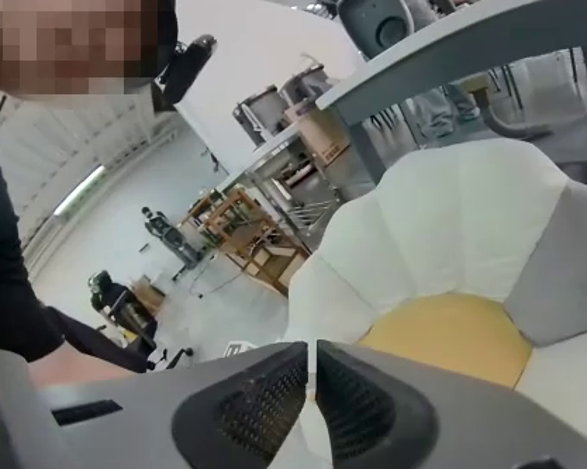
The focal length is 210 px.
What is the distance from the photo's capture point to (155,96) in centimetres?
280.0

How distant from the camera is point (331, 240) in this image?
0.646 metres

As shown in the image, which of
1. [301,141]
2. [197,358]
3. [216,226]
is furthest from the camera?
[197,358]

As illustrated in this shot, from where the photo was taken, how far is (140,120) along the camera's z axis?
3.053 meters

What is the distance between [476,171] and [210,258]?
4.025 metres

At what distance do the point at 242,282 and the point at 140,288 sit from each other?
3061 millimetres

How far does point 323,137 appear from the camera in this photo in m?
2.099

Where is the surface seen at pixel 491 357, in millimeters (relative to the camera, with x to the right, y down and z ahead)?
(383, 243, 280)

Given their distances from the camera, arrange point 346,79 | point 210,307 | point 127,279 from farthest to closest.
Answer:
1. point 127,279
2. point 210,307
3. point 346,79

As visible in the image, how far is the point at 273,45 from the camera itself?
265.4cm

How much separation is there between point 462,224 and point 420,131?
540mm

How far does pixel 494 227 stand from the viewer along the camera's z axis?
339mm

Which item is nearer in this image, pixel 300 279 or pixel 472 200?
pixel 472 200

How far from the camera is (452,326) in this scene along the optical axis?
390 mm

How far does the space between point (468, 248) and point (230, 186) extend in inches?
55.39

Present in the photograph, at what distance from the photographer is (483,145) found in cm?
34.6

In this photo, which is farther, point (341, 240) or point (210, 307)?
point (210, 307)

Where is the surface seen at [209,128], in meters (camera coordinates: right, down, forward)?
(-0.741, -0.908, 1.692)

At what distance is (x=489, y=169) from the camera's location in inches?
13.21

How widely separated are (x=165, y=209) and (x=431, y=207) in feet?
15.425

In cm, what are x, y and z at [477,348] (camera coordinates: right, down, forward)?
(37.1, 23.6, 31.2)

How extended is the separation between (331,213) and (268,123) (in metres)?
1.313

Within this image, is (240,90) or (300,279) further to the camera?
(240,90)
